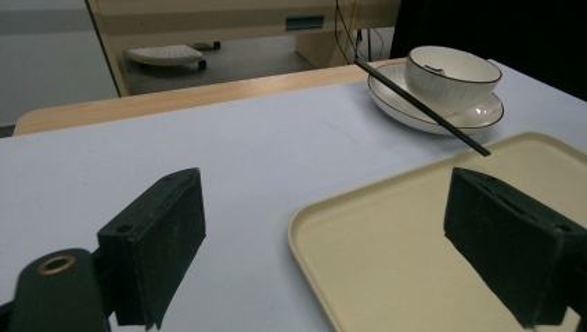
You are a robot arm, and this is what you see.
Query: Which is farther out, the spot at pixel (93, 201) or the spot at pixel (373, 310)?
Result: spot at pixel (93, 201)
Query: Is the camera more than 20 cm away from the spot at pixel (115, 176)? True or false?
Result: True.
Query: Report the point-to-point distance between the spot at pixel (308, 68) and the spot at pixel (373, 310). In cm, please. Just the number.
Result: 185.6
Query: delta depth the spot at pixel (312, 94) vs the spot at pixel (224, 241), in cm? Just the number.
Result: 19.8
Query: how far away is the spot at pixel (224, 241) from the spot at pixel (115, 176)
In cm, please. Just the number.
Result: 13.3
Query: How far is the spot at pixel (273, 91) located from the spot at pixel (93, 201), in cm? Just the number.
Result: 30.1
